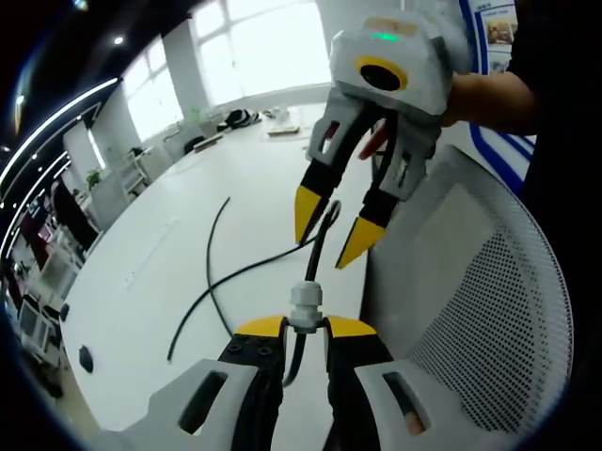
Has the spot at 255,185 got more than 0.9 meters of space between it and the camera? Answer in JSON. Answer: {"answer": false}
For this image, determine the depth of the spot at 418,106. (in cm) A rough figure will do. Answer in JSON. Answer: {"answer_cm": 8}
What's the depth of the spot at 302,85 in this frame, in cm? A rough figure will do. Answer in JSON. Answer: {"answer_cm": 176}
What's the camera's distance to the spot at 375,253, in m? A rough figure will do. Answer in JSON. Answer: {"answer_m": 0.34}
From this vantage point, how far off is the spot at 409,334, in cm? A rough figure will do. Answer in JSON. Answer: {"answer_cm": 19}
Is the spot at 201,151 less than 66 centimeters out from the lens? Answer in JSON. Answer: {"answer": false}
